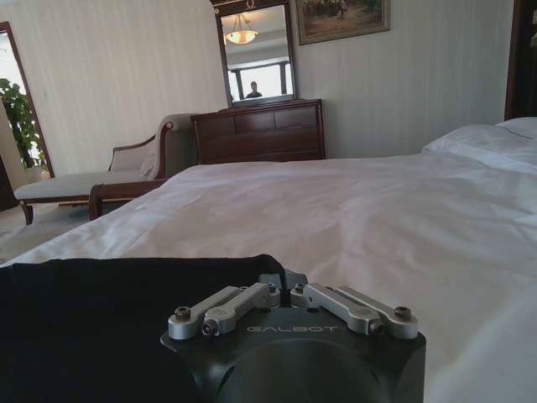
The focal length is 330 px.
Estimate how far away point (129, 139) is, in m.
3.646
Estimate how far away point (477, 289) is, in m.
0.365
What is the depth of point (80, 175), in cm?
357.0
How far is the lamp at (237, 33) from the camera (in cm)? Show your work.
Real size: about 22.7 cm
Edge pixels: (230, 41), (248, 23)
Size in pixels = sqrt((248 - 230)^2 + (41 - 23)^2) = 25 px
Distance from the camera = focal length * real size / size in pixels = 330 * 22.7 / 25 = 299.6 cm
